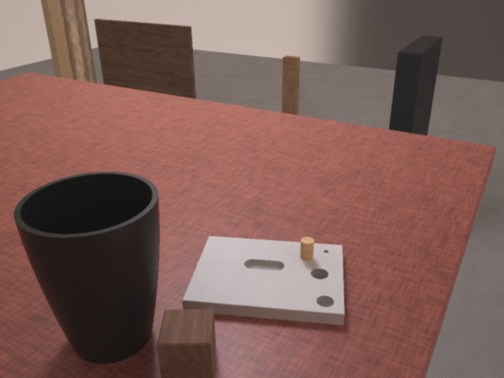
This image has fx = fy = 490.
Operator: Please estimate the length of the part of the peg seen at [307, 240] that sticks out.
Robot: 20 millimeters
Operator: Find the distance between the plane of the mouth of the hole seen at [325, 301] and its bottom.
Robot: 8 millimeters
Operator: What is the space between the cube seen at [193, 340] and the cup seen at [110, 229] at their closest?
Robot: 11 millimeters
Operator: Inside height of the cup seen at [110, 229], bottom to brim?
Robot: 125 millimeters
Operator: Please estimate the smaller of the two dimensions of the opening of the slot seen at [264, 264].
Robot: 16 millimeters
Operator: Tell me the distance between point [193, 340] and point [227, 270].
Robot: 124 millimeters
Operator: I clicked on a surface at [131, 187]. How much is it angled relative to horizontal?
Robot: 88°
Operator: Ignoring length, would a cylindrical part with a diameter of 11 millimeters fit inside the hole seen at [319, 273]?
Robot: Yes
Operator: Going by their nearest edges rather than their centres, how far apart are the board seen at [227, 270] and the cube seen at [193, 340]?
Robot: 37 millimeters
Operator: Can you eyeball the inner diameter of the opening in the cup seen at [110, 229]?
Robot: 92 millimeters
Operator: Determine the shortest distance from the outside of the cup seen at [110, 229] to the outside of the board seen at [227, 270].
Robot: 27 millimeters
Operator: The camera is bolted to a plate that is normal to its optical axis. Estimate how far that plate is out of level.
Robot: 63°
